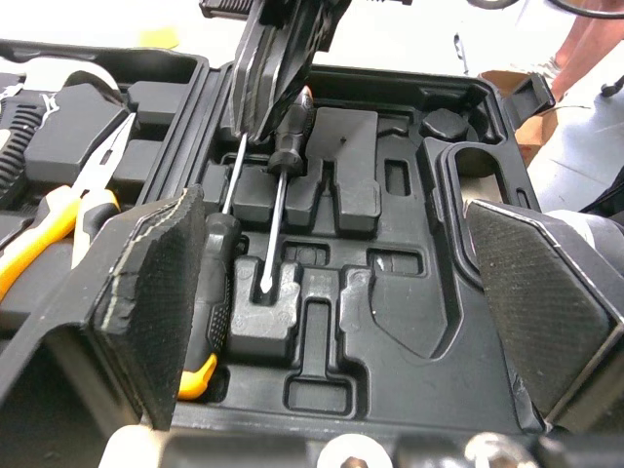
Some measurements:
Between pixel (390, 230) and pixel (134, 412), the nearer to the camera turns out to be pixel (134, 412).
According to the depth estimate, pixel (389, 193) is 21.9 centimeters from the camera.
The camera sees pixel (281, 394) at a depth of 15.0 centimeters.
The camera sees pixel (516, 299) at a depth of 7.9 centimeters.
